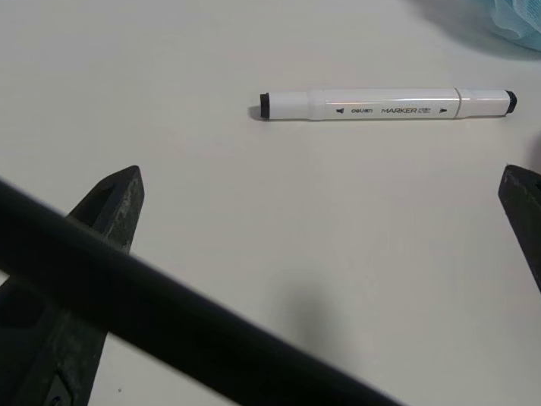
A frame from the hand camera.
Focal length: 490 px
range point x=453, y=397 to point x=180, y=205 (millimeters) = 142
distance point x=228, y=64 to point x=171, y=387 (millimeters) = 217
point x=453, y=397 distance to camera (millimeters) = 173
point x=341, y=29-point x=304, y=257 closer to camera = point x=304, y=257
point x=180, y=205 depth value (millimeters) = 235
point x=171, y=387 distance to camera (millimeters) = 173
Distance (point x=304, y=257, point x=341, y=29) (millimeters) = 216
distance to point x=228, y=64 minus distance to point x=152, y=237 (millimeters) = 103
